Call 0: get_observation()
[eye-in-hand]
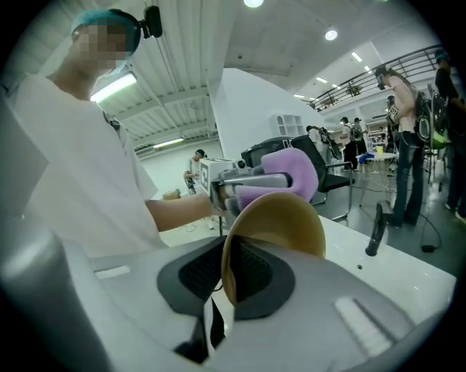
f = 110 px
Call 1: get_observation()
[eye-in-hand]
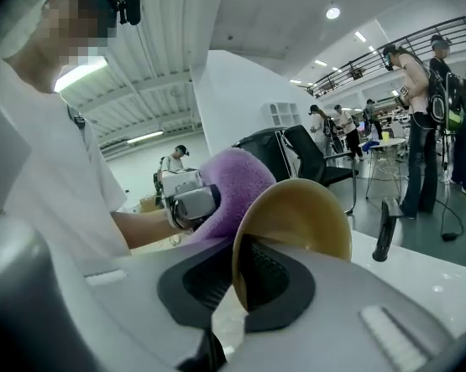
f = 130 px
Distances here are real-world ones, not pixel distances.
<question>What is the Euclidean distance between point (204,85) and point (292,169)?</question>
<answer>1.79 metres</answer>
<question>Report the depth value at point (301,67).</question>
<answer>4.69 metres</answer>
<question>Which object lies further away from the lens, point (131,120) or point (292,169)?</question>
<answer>point (131,120)</answer>
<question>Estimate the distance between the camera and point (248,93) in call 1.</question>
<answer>2.62 metres</answer>
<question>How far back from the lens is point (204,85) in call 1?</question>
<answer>1.58 metres</answer>
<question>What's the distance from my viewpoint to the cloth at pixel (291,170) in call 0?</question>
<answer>0.12 metres</answer>
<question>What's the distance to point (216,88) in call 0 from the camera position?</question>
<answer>1.61 metres</answer>
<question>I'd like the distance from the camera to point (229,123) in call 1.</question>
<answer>2.54 metres</answer>
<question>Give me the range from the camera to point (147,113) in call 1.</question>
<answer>2.91 metres</answer>
